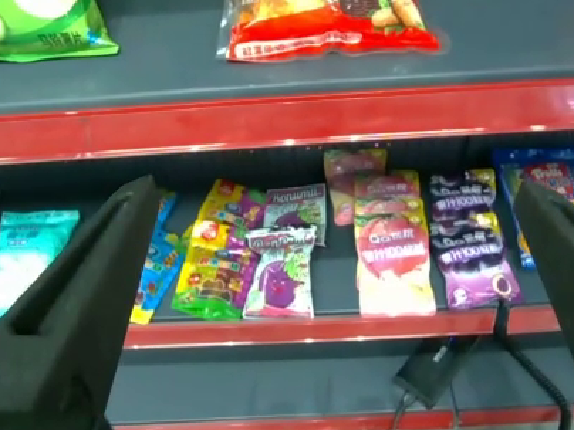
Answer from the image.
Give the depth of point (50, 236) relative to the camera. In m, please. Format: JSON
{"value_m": 0.796}

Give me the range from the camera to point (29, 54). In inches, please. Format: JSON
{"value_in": 16.7}

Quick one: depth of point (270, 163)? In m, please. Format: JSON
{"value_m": 0.840}

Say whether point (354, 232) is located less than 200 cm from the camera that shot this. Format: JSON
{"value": true}

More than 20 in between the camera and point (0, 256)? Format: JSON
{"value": true}

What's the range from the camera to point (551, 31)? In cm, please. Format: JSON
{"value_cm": 38.9}

